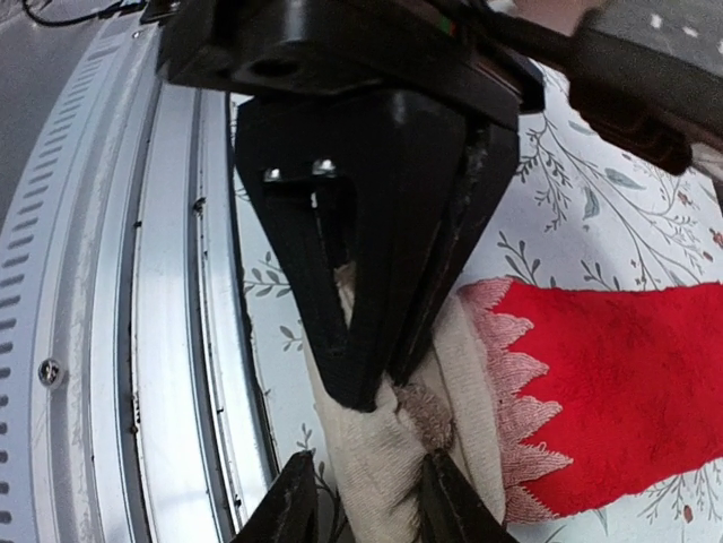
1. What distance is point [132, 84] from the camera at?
The image puts point [132, 84] at a depth of 20.3 cm.
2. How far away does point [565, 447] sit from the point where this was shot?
The camera sees point [565, 447] at a depth of 9.1 cm.
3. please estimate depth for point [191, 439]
The camera's distance to point [191, 439] comes out to 10.5 cm.
